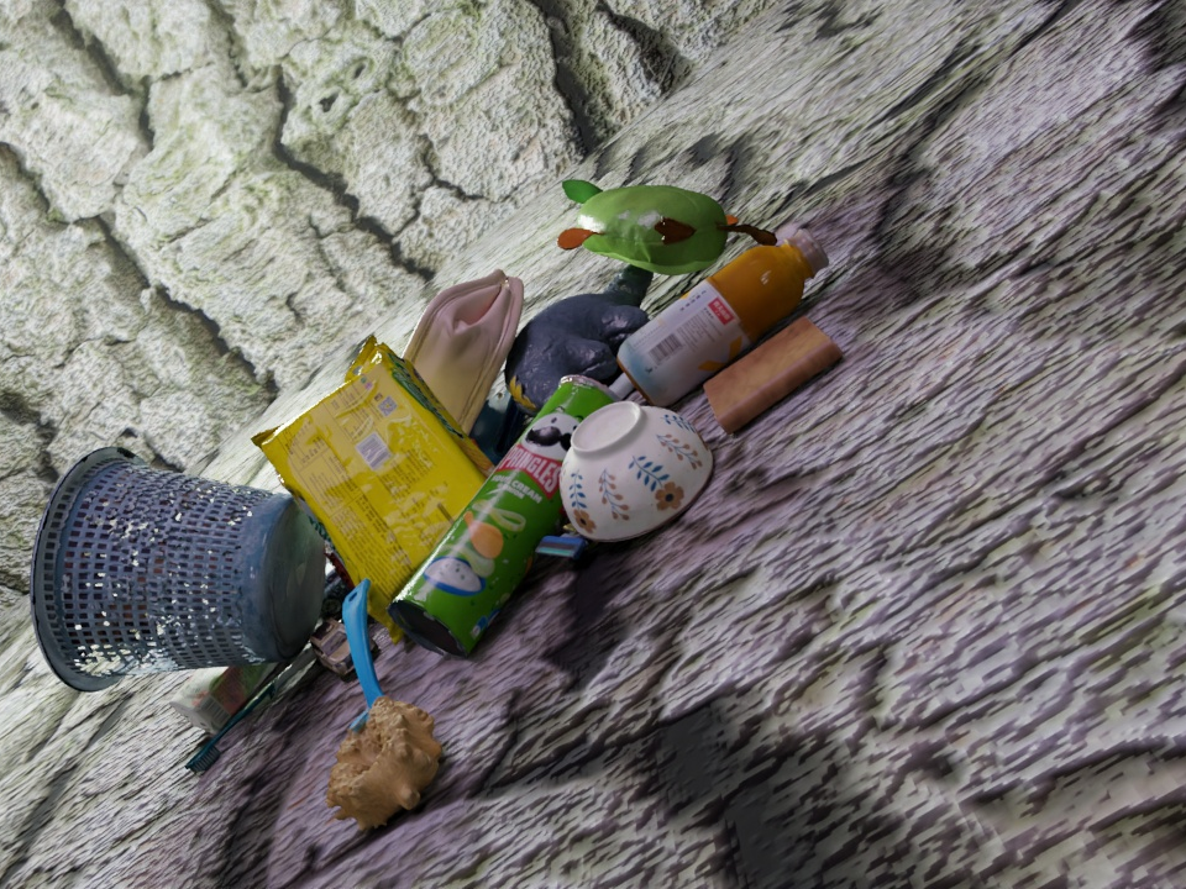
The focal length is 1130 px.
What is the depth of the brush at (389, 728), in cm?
78.7
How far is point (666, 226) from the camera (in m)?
1.136
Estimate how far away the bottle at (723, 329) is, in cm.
94.6
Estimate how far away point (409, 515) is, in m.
1.002
